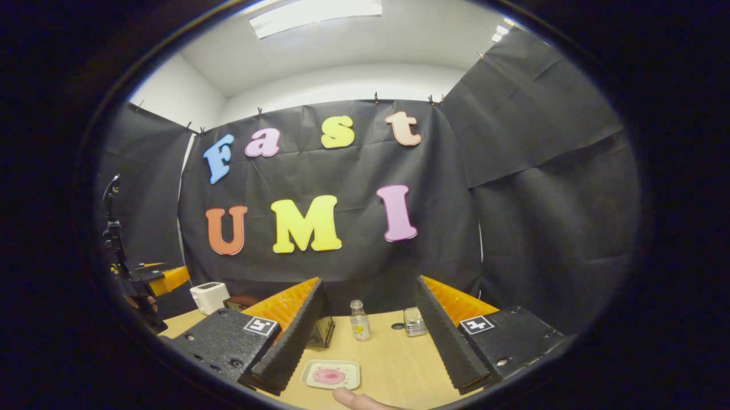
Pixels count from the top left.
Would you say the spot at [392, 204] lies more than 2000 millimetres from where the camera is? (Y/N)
N
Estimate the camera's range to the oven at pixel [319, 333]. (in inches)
16.7
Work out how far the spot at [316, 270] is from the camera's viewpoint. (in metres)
0.837
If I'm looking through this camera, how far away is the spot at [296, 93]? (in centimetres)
121.2
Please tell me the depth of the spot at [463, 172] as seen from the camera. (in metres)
0.975
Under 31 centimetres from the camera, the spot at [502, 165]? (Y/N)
N
